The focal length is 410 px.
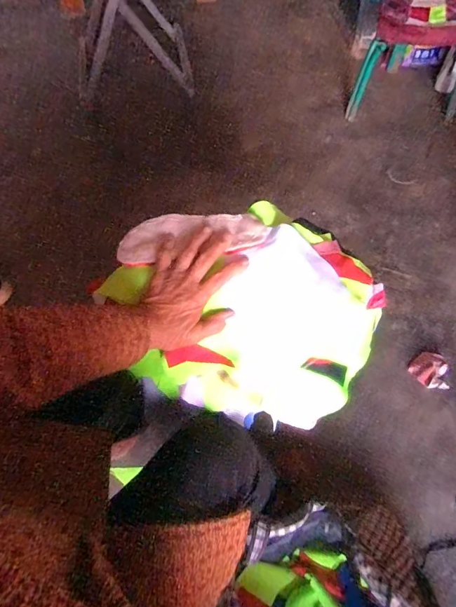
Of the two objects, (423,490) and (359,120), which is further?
(359,120)

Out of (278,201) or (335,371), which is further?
(278,201)

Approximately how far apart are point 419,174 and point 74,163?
1154mm

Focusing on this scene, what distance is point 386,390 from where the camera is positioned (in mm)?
958

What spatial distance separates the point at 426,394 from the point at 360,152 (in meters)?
0.798

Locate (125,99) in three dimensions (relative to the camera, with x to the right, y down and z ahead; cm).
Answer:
(-36.2, -71.7, 142.8)

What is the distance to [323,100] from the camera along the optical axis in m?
1.450

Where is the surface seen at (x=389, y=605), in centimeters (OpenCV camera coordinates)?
(23.2, 43.5, 58.2)

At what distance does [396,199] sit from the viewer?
1211 millimetres

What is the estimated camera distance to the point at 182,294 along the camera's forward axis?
480 millimetres

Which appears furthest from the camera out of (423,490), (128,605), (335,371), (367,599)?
(423,490)

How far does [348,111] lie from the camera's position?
4.472 feet

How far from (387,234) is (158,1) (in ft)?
5.038

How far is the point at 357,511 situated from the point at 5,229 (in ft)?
4.336

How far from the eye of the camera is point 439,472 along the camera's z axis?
0.849 meters

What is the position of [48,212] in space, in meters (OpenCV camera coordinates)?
(-0.647, -0.329, 1.459)

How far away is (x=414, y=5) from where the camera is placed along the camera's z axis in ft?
4.069

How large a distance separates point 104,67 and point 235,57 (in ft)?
1.987

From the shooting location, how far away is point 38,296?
4.604 feet

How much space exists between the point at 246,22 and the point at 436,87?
34.44 inches

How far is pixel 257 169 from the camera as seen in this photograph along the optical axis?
135.4 centimetres

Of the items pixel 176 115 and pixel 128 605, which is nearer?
pixel 128 605

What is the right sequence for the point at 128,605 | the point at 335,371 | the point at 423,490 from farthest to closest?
the point at 423,490, the point at 335,371, the point at 128,605
